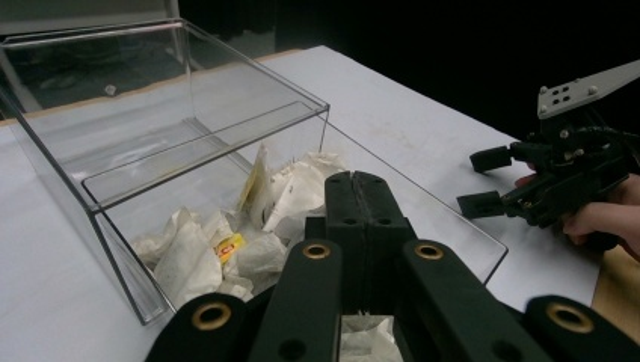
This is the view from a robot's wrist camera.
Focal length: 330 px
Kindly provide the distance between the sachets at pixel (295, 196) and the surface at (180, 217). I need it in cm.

7.0

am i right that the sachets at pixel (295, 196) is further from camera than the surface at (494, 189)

no

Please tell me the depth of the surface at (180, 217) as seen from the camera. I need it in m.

0.194

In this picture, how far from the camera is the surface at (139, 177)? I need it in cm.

15.1

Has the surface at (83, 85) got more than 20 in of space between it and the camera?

no

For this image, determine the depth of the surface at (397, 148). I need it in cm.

39.3

